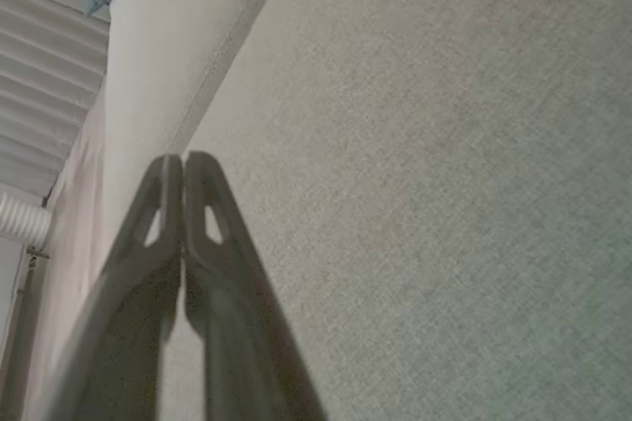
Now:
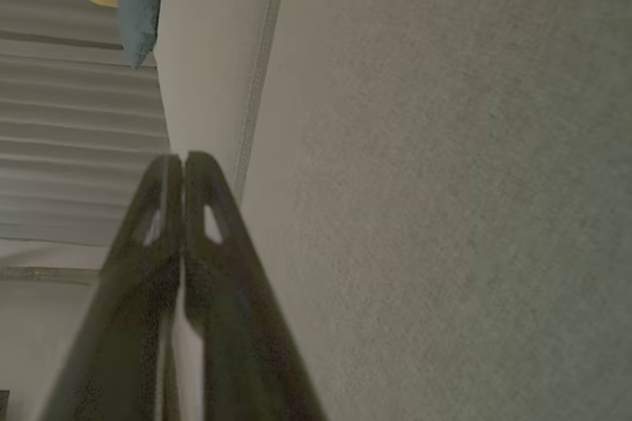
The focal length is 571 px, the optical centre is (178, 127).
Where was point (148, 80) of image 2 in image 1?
[96, 32]
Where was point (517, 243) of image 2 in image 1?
[463, 265]
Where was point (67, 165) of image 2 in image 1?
out of view
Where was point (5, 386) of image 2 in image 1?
out of view
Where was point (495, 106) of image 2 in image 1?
[478, 142]
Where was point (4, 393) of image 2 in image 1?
out of view
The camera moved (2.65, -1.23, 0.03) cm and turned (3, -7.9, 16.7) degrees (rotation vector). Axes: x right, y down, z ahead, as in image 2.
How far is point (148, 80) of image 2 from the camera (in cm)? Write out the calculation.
In image 1: (96, 32)
Lens distortion: small
With the camera's turn undone = (96, 32) rotated by (-3, 7.9, -16.7) degrees = (155, 79)
Parallax in x = 155 - 148 = 7 px, too small to triangulate
Depth ≈ 397.9 cm
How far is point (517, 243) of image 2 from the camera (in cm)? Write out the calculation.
In image 1: (463, 265)
Lens distortion: small
With the camera's turn undone = (463, 265) rotated by (-3, 7.9, -16.7) degrees = (609, 201)
Parallax in x = 609 - 517 = 92 px
Pixels from centre = 609 - 178 = 431 px
Depth = (focal length · move right - pixels from centre · move ahead) / parallax = (571 · 2.65 - 431 · 0.03) / 92 = (1513.15 - 12.93) / 92 = 1500.22 / 92 = 16.3 cm
